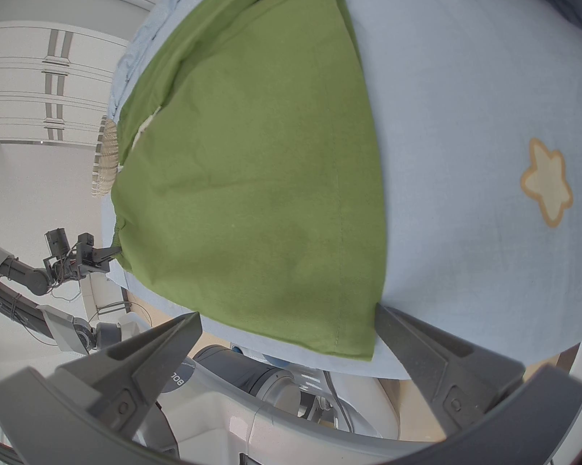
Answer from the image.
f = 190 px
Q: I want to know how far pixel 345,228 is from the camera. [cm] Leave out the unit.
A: 9
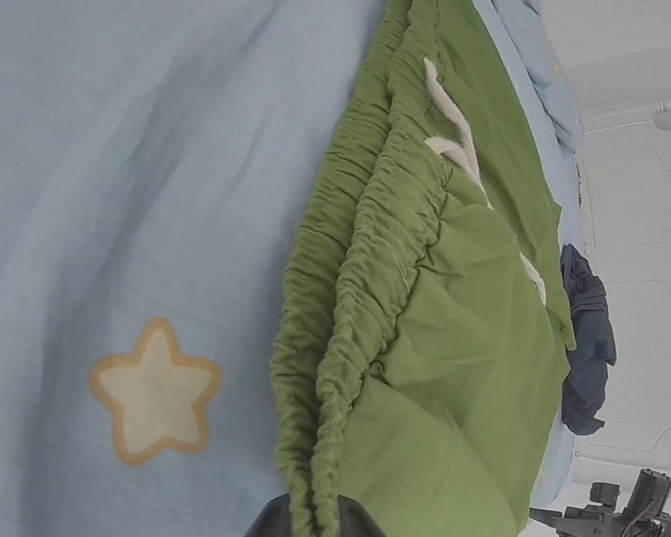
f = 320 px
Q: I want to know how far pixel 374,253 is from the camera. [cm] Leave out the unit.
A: 10
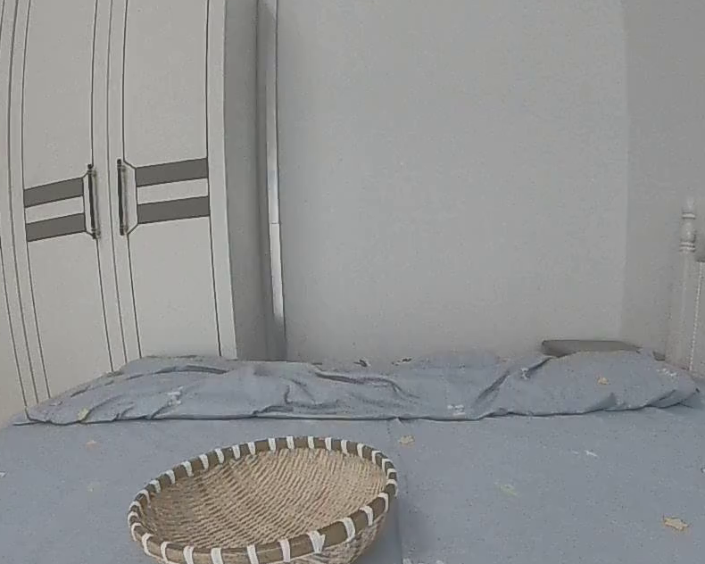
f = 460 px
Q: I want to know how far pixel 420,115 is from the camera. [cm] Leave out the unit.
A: 198
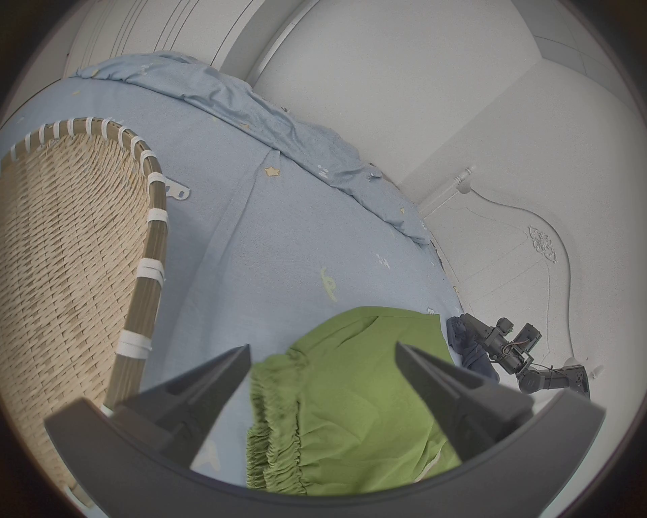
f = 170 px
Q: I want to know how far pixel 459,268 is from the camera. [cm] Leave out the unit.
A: 86
